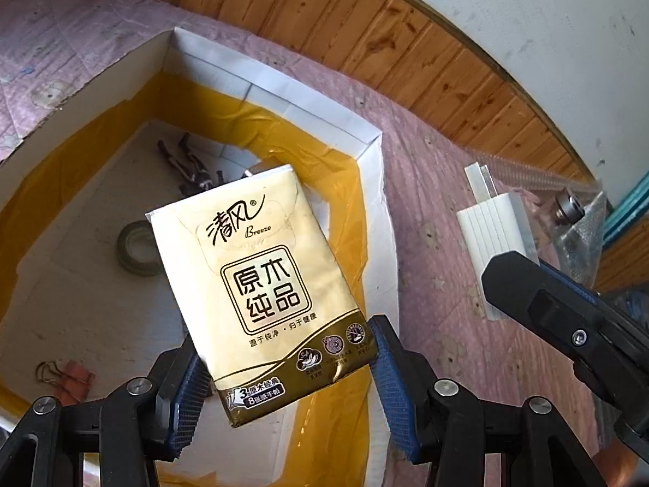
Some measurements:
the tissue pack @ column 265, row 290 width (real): 5.1 cm
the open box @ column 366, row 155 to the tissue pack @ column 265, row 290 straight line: 24.8 cm
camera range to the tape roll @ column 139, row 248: 25.9 cm
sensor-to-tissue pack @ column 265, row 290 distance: 10.0 cm
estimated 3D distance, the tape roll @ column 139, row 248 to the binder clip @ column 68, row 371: 11.8 cm
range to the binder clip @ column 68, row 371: 17.3 cm
